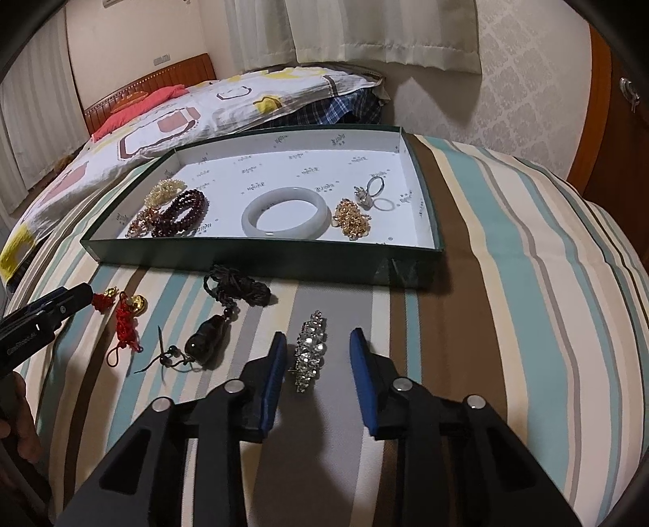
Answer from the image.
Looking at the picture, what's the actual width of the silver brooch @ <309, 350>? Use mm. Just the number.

15

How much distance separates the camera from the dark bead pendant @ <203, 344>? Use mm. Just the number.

122

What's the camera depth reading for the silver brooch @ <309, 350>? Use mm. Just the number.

125

